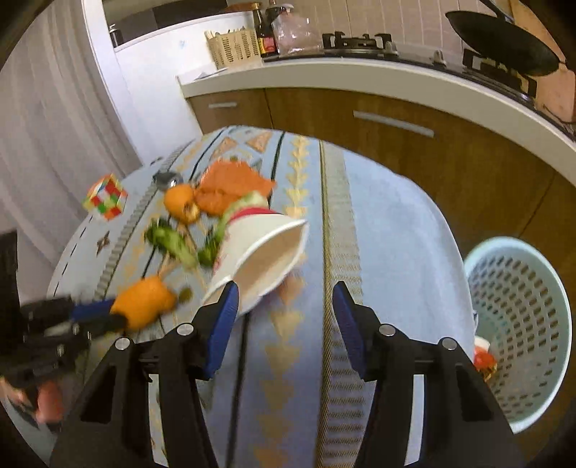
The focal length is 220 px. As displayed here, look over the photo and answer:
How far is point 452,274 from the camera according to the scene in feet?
0.50

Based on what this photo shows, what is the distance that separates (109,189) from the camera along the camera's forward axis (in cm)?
25.9

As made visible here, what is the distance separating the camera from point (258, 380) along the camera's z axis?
0.13 m

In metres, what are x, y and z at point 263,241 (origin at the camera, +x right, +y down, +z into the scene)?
(-0.013, 0.004, 0.121)

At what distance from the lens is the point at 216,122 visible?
63.5 centimetres

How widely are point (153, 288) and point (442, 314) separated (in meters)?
0.23

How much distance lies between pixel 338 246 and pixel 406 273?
6.5 cm

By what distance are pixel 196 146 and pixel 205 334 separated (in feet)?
1.25

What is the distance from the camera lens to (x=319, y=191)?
0.775ft

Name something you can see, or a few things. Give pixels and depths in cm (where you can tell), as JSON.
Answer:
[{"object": "cup", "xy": [263, 259], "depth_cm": 14.2}, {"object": "pale blue trash basket", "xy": [518, 324]}]

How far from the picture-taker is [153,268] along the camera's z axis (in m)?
0.21

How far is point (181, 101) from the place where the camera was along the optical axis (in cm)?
61.7

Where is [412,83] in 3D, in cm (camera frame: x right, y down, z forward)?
(17.9, -21.6, 22.5)

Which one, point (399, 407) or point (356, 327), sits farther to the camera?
point (356, 327)

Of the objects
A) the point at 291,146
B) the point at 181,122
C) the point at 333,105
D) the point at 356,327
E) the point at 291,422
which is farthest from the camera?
the point at 181,122

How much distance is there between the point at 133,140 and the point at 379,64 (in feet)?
2.36

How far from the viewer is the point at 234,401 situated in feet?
0.40

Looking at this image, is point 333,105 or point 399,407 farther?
point 333,105
